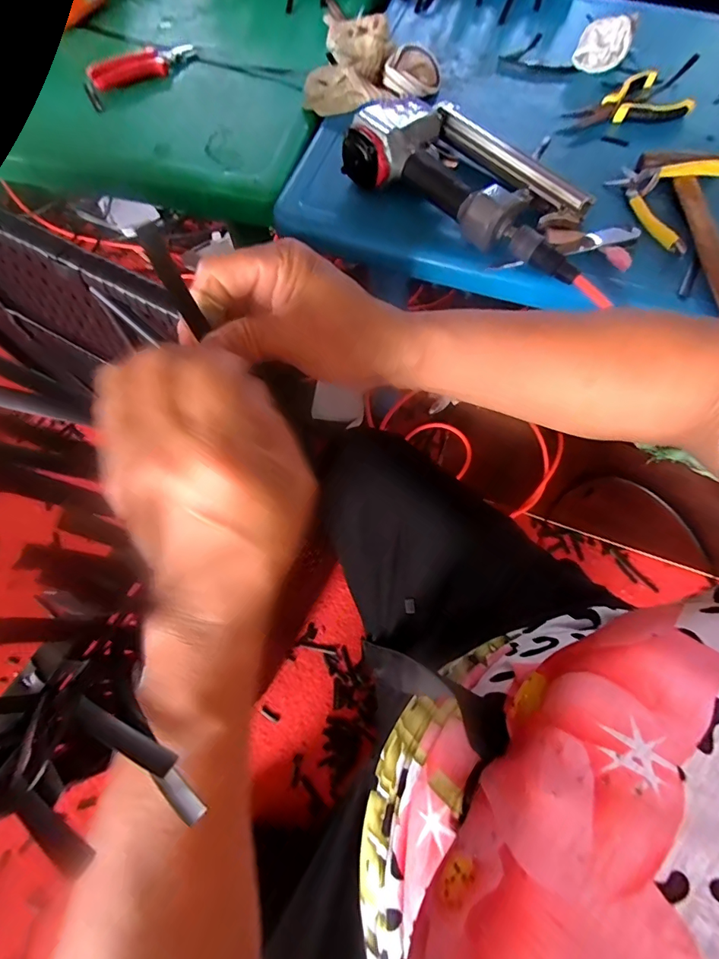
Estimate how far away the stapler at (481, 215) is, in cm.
48.0
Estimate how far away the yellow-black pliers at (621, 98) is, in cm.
55.3
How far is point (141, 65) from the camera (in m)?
0.61
